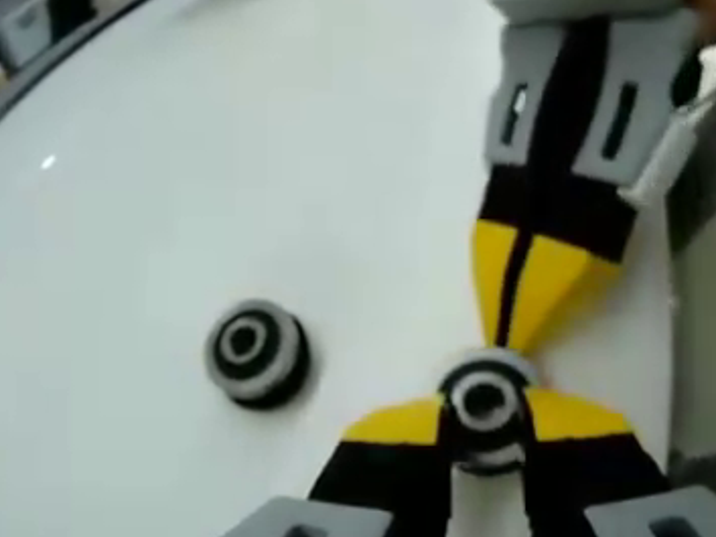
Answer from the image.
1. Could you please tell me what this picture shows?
A gripper with yellow-tipped fingers is holding a small round black and grey part while another yellow-tipped gripper reaches towards it, and a similar part rests on a white surface.
2. So how far away from us is point (605,35) in this picture?
4.4 inches
3. Need depth of point (297,430) from the camera.
6.2 inches
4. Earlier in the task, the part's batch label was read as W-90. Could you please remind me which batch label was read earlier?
It was W-90.
5. Tell me which of point (232,392) and point (128,7) sits nearer to the lens.
point (232,392)
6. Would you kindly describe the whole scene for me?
Two black and grey grippers with yellow fingertips meet at a small round part with concentric black and grey rings, above a smooth white surface. A second, similar part sits on its own to the left. The white surface has a curved dark edge at the upper left, and the image is slightly blurry.
7. Can you tell if the small metal wheel at pixel (487,402) is closer to the camera than point (341,227)? (Y/N)
Y
